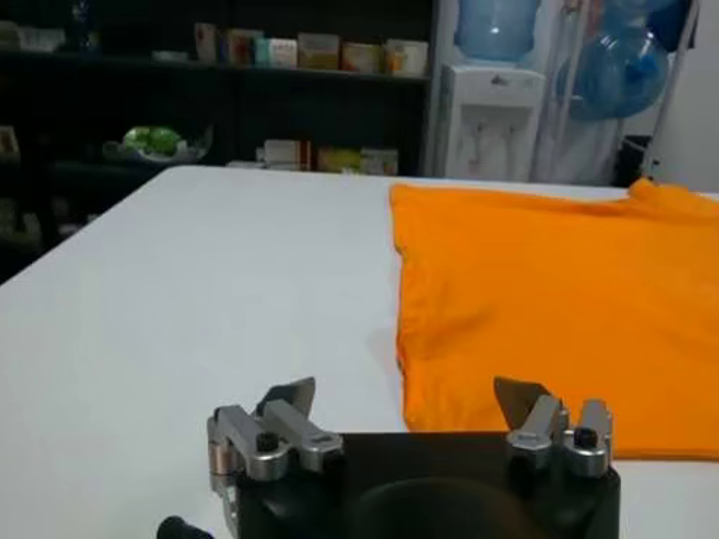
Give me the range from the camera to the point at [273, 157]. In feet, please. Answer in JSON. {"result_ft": 6}
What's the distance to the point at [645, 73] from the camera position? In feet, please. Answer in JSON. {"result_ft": 5}
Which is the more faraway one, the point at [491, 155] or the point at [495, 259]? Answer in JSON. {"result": "point at [491, 155]"}
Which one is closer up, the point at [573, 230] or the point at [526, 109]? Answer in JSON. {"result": "point at [573, 230]"}
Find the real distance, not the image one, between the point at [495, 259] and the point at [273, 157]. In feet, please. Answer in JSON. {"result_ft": 5}
